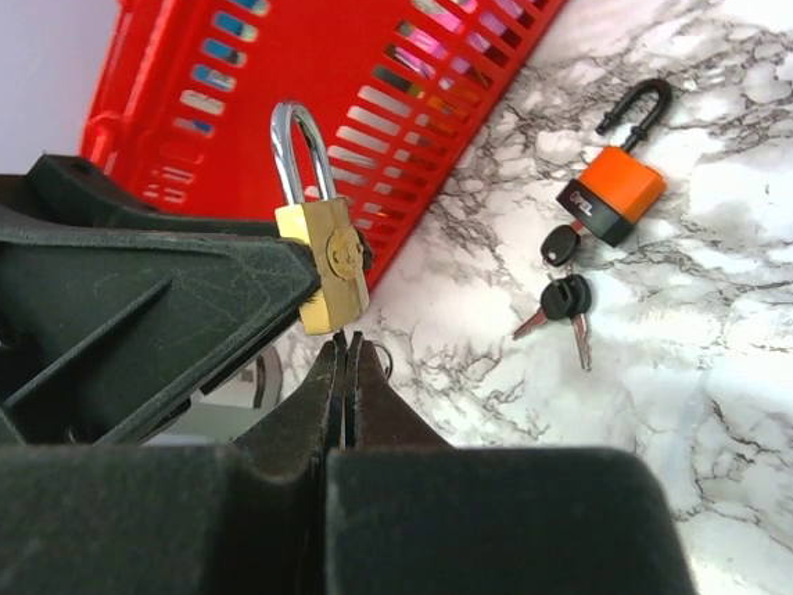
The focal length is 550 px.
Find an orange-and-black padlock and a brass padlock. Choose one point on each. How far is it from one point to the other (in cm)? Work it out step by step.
Orange-and-black padlock: at (617, 189), depth ~ 28.2 cm
Brass padlock: at (319, 225), depth ~ 12.9 cm
Gap in the image plane ~ 14.4 cm
Depth gap = 28.2 - 12.9 = 15.3 cm
Total distance = sqrt(gap in the image plane**2 + depth gap**2) = sqrt(14.4**2 + 15.3**2) = 21.0 cm
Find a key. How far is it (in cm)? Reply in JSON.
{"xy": [556, 300], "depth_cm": 30.9}
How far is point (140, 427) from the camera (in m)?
0.128
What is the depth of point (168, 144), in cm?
31.8
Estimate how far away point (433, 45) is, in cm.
35.0
